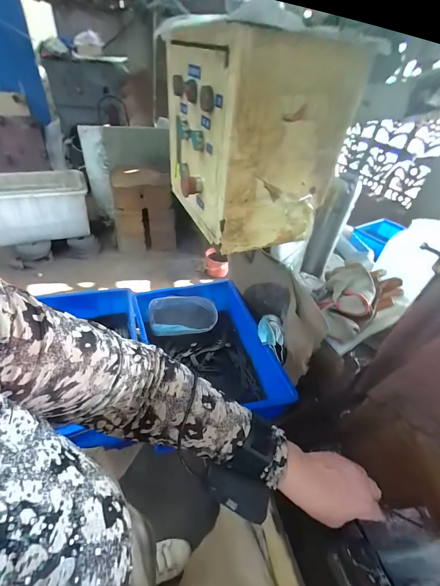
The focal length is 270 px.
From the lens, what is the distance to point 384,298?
22.28 inches

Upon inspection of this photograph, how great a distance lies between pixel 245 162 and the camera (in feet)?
1.250

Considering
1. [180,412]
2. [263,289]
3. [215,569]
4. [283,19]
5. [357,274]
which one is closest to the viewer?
[180,412]

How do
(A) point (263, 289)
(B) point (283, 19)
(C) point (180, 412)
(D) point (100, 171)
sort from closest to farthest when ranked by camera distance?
(C) point (180, 412), (B) point (283, 19), (A) point (263, 289), (D) point (100, 171)

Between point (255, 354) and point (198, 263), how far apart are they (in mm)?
1506

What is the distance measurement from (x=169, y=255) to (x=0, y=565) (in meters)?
2.109

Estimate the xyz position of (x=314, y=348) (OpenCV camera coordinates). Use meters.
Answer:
(0.173, 0.101, 0.498)

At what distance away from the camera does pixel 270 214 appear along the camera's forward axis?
1.544ft

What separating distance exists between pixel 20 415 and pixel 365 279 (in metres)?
0.580

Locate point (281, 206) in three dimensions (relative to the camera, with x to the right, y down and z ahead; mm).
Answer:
(105, -149, 466)

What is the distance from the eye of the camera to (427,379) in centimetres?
39.7

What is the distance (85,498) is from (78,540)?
0.82 inches

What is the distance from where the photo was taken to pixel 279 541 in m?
0.398

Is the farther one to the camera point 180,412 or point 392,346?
point 392,346

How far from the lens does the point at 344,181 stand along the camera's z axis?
1.755 ft

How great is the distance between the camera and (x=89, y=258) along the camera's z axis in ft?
6.855

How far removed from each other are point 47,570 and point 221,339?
655 mm

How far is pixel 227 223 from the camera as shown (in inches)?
17.78

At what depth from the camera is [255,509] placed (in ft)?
0.912

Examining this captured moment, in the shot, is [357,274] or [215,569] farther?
[357,274]

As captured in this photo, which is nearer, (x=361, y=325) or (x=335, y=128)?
(x=335, y=128)

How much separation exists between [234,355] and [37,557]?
65.7cm

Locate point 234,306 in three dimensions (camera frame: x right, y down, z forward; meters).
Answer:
(0.043, 0.040, 0.795)
